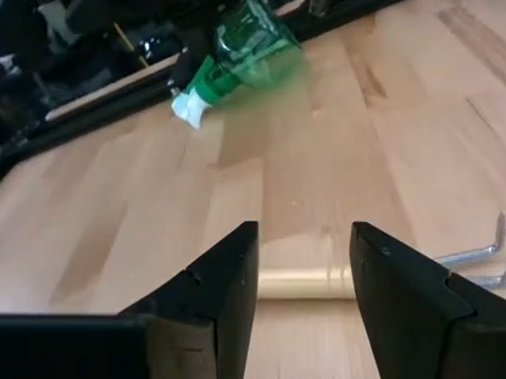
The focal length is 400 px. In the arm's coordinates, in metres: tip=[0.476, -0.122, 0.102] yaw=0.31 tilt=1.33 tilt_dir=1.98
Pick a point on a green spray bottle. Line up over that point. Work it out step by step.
Green spray bottle: pixel (259, 55)
Going straight down, the gripper lands: below the picture
Gap right in the picture ≈ -0.039 m
Gap up in the picture ≈ 0.327 m
Picture right, in the arm's axes = (cos(yaw), sin(yaw)) = (cos(0.31), sin(0.31)) = (0.952, 0.305)
Picture up, in the arm's axes = (-sin(yaw), cos(yaw)) = (-0.305, 0.952)
Move = gap right · picture right + gap up · picture up = -0.039 · (0.952, 0.305) + 0.327 · (-0.305, 0.952) = (-0.137, 0.299) m
New position = tip + move = (0.476, -0.122) + (-0.137, 0.299) = (0.339, 0.177) m
Length of the move = √((-0.137)² + 0.299²) = 0.329 m
Lined up already (within 0.02 m)? 0.329 ≥ 0.02, so no
